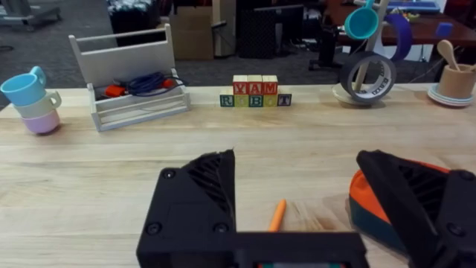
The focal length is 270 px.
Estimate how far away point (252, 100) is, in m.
0.571
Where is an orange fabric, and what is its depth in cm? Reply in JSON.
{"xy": [362, 194], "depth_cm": 33.2}
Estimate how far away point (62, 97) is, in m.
0.628
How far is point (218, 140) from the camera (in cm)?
48.7
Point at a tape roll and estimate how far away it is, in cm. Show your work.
Pixel: (367, 96)
Edges: (345, 63), (389, 90)
Size in pixels = sqrt((389 - 345)^2 + (90 - 63)^2) = 52 px
Real size ≈ 10.1 cm
Depth = focal length * real size / size in pixels = 270 * 10.1 / 52 = 52.4 cm
